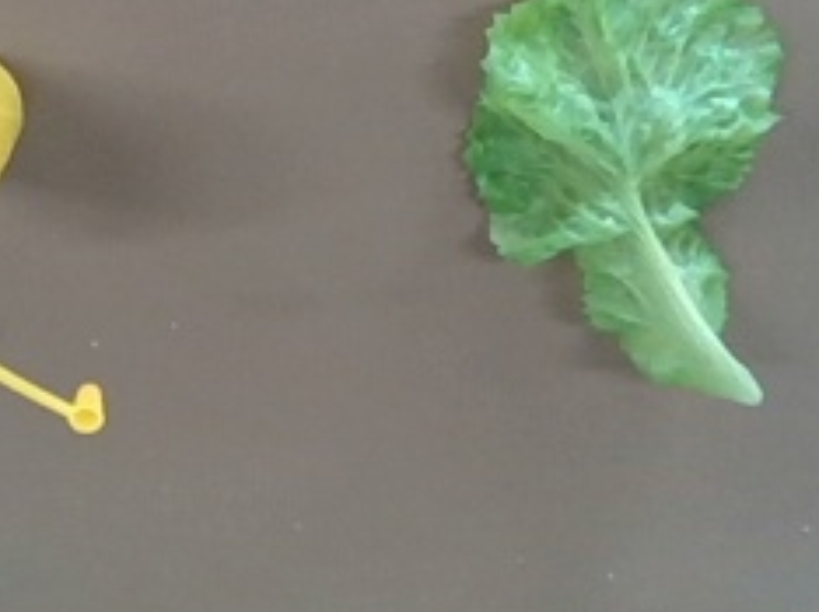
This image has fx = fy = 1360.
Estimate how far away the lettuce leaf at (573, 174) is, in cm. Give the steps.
True size ≈ 10.0 cm
Opposite edges: (472, 168), (737, 185)
Size in the image = sqrt((737 - 472)^2 + (185 - 168)^2) = 266 px
Depth = focal length * true size / size in the image = 1360 * 10.0 / 266 = 51.1 cm
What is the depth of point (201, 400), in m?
0.545
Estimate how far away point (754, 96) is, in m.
0.484
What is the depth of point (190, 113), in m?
0.500
